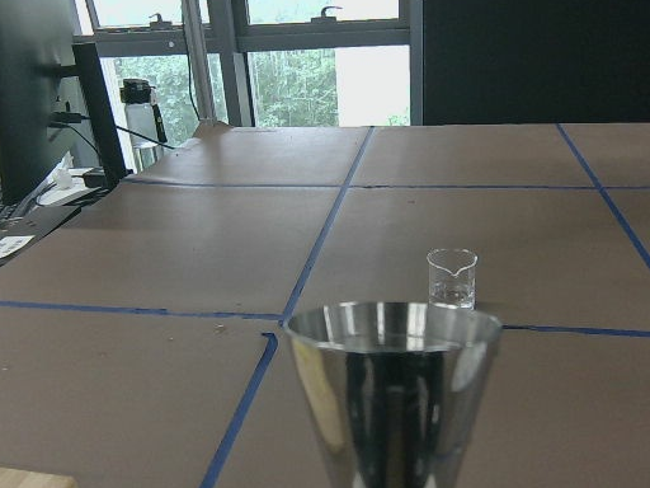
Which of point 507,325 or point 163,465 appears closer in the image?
point 163,465

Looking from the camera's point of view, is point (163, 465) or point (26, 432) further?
point (26, 432)

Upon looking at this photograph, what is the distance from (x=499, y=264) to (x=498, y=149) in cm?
47.6

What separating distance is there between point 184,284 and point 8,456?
276mm

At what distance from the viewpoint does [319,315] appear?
222 millimetres

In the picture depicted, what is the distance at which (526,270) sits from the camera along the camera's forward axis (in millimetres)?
679

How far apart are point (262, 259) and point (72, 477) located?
358mm

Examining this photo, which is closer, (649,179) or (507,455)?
(507,455)

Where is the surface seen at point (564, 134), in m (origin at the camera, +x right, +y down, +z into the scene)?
(0.485, -0.222, 1.175)

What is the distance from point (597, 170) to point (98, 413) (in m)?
0.834

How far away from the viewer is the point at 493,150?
110.7cm

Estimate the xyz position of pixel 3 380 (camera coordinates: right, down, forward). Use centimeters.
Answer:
(-29.5, 12.5, 55.4)

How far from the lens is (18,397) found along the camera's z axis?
531 millimetres

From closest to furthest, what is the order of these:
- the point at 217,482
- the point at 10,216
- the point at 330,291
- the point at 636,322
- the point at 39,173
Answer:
the point at 217,482
the point at 636,322
the point at 330,291
the point at 39,173
the point at 10,216

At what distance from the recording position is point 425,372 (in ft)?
0.564

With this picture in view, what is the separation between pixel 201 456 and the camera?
0.451m

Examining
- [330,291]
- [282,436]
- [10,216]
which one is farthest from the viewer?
[10,216]

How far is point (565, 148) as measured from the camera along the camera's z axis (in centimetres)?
108.6

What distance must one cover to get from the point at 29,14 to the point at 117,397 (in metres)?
0.715

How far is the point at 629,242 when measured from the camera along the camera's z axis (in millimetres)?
723

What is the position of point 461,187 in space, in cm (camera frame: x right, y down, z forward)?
(21.8, -9.0, 93.4)

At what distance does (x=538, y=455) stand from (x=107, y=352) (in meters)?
0.403

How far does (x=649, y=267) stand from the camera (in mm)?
660
